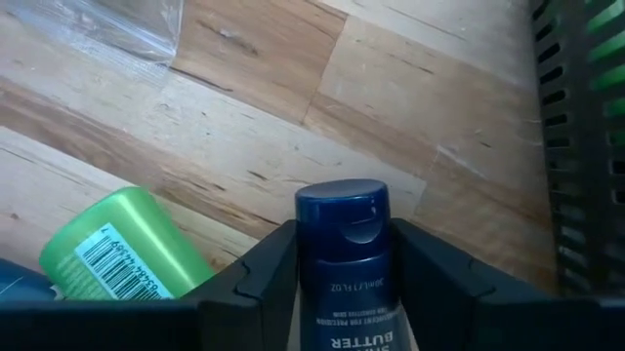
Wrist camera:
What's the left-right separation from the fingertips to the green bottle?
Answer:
left by 2.7 in
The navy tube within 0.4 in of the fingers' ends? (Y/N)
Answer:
N
